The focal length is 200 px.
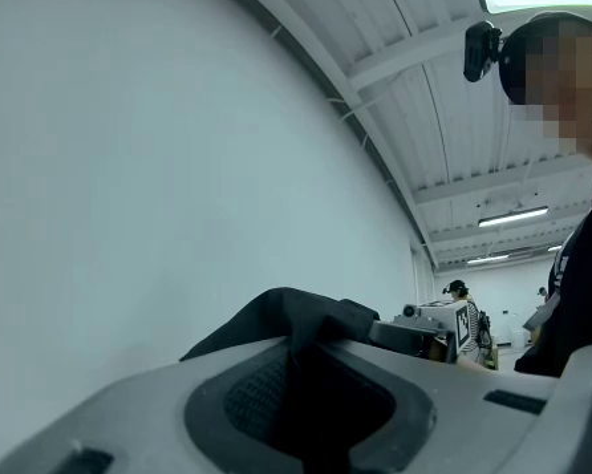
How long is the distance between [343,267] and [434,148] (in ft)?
5.656

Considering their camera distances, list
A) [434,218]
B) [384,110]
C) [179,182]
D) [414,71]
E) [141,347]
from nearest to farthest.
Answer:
1. [141,347]
2. [179,182]
3. [414,71]
4. [384,110]
5. [434,218]

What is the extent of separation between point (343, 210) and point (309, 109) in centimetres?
60.2

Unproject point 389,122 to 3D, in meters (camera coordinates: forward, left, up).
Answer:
(1.511, -0.805, 0.996)

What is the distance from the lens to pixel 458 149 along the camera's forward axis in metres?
1.624

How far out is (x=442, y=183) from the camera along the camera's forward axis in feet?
7.126

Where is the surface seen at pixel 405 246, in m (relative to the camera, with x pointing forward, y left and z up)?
(2.260, -1.333, -0.111)

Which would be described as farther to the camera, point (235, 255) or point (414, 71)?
point (414, 71)

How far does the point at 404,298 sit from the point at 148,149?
86.40 inches

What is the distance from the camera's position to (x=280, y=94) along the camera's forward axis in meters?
0.821

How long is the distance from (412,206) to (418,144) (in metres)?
0.943

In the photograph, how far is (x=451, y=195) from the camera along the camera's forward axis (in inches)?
82.00

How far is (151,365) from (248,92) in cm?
87.4

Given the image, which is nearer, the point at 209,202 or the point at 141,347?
the point at 141,347

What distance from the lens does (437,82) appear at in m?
1.081

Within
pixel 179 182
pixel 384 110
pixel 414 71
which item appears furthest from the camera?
pixel 384 110

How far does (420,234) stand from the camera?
11.119ft

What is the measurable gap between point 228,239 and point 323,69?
47.25 inches

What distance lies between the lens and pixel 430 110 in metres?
1.315

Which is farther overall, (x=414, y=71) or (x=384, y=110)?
(x=384, y=110)

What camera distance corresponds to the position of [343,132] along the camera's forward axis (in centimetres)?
132.9

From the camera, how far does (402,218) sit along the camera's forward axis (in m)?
2.440

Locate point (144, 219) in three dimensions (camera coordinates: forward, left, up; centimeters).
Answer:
(34.9, 30.5, 3.5)
